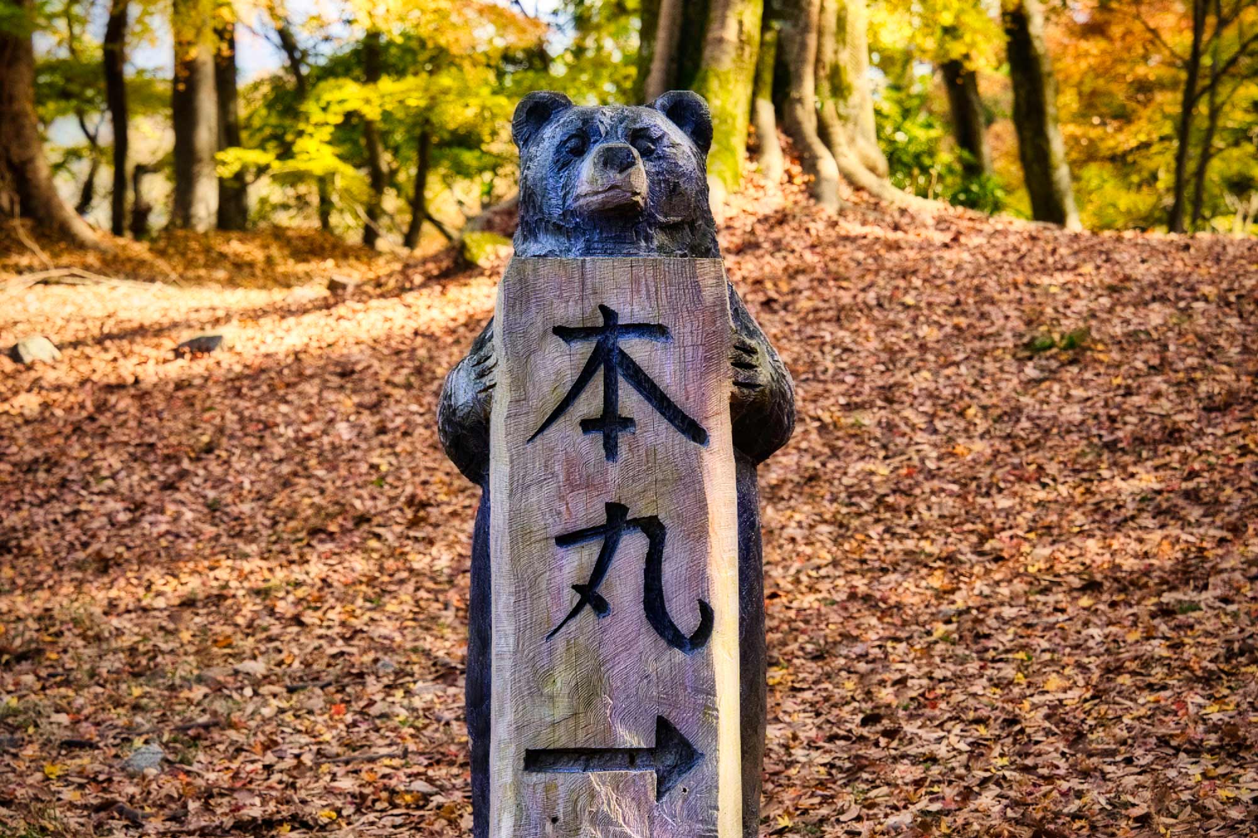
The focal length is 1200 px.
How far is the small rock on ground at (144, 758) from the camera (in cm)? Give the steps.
Edge pixels: (124, 759), (164, 759)
Physical span ≈ 19.4 cm
Apparent span = 164 − 124 = 40 px
Distance = focal length × physical span / apparent span = 1200 × 19.4 / 40 = 582.0 cm
